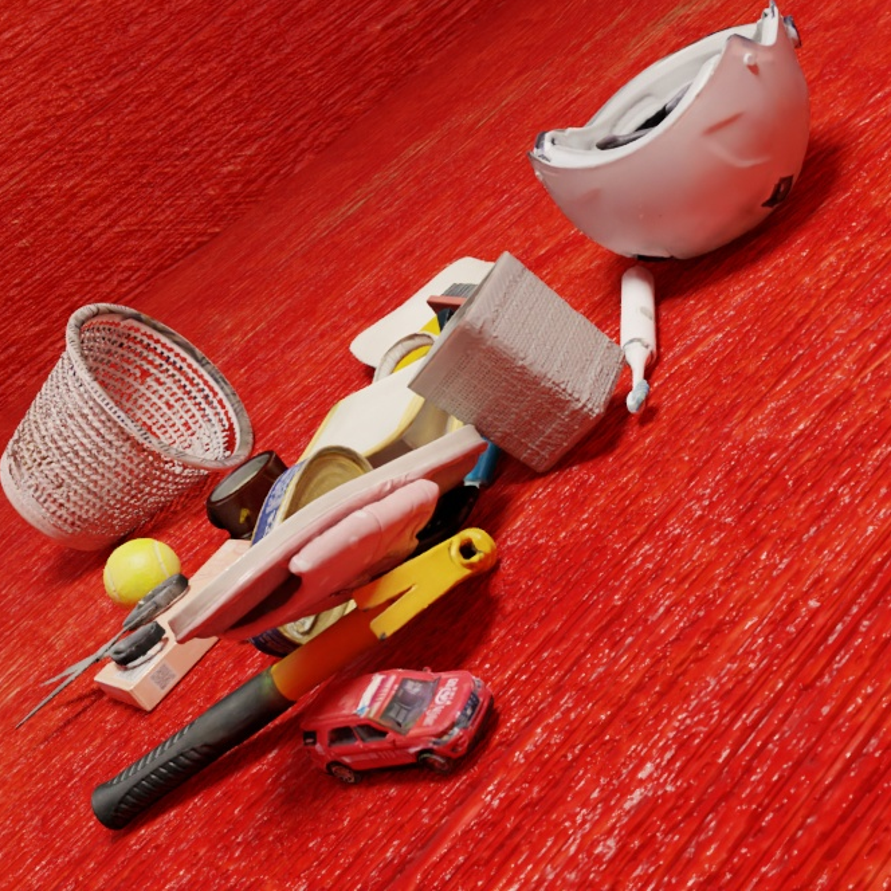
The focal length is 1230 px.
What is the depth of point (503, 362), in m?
0.796
